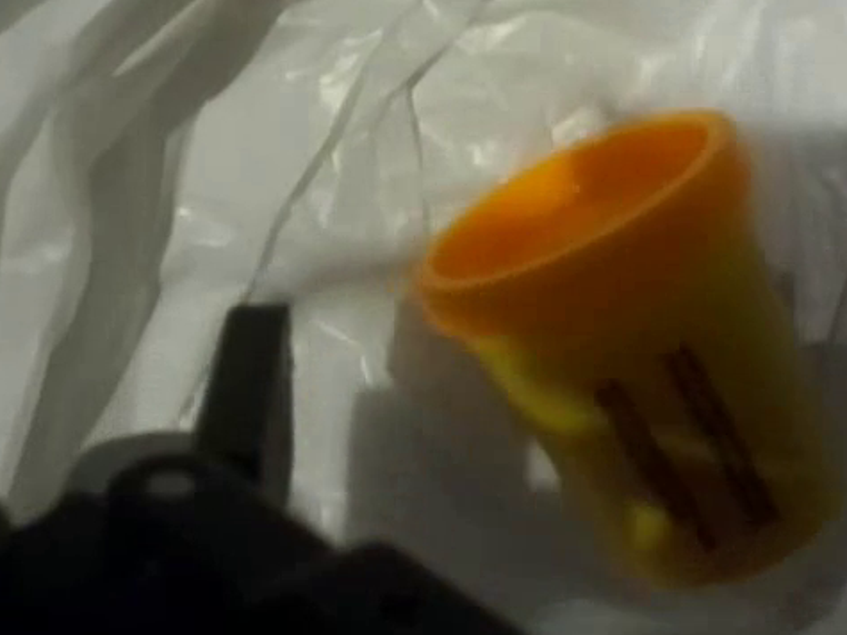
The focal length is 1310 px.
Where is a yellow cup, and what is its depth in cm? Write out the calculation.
Location: (660, 377)
Edge pixels: (551, 154), (734, 582)
Size in the image = √((734 - 551)² + (582 - 154)²) = 465 px
Physical size ≈ 6.6 cm
Distance from the camera = focal length · physical size / size in the image = 1310 · 6.6 / 465 = 18.6 cm
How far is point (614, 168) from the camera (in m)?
0.189
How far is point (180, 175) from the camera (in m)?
0.219
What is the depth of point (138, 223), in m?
0.219
